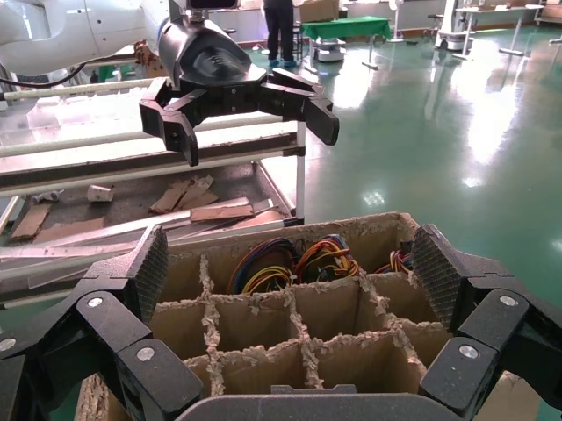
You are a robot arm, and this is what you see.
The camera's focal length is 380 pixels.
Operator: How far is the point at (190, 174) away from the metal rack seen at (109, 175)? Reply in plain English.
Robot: distance from the point at (190, 174) to the metal rack seen at (109, 175) is roughly 77 cm
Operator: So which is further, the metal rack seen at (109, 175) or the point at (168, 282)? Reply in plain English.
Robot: Checking the metal rack seen at (109, 175) against the point at (168, 282), the farther from the camera turns out to be the metal rack seen at (109, 175).
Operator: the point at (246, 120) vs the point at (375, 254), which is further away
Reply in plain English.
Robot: Of the pair the point at (246, 120) and the point at (375, 254), the one farther out is the point at (246, 120).
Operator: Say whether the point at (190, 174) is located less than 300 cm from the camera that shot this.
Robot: Yes
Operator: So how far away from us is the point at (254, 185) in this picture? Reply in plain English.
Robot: Looking through the camera, the point at (254, 185) is about 174 cm away.
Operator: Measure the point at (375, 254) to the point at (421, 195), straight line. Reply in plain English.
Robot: A string stretched from the point at (375, 254) to the point at (421, 195) would measure 205 cm.
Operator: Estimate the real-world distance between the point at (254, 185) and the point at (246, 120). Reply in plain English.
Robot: The distance separating the point at (254, 185) and the point at (246, 120) is roughly 65 cm.
